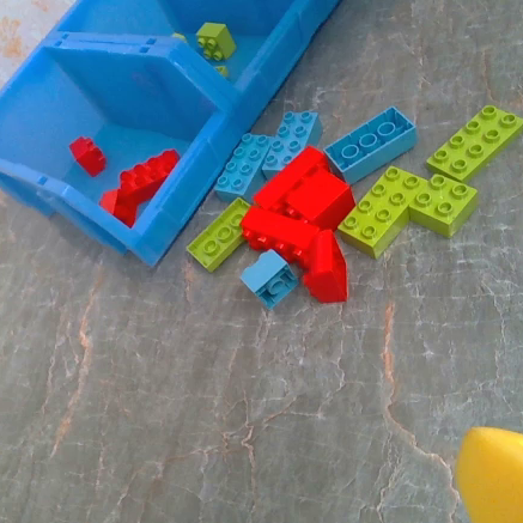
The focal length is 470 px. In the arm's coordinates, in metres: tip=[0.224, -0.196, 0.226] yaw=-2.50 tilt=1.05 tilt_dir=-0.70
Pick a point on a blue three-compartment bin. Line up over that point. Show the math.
Blue three-compartment bin: at (67, 207)
Going straight down, the gripper lands at: (377, 522)
Error right in the image ≈ -0.189 m
Error up in the image ≈ 0.225 m
Image right, in the arm's axes = (cos(yaw), sin(yaw)) = (cos(-2.50), sin(-2.50)) = (-0.801, -0.598)
Image up, in the arm's axes = (-sin(yaw), cos(yaw)) = (0.598, -0.801)
Move = error right * image right + error up * image up = -0.189 * (-0.801, -0.598) + 0.225 * (0.598, -0.801) = (0.286, -0.067) m
Target = tip + move = (0.224, -0.196) + (0.286, -0.067) = (0.510, -0.263) m
Length of the move = sqrt(0.286^2 + (-0.067)^2) = 0.294 m
Lined up before moving (within 0.02 m)? 0.294 >= 0.02, so no
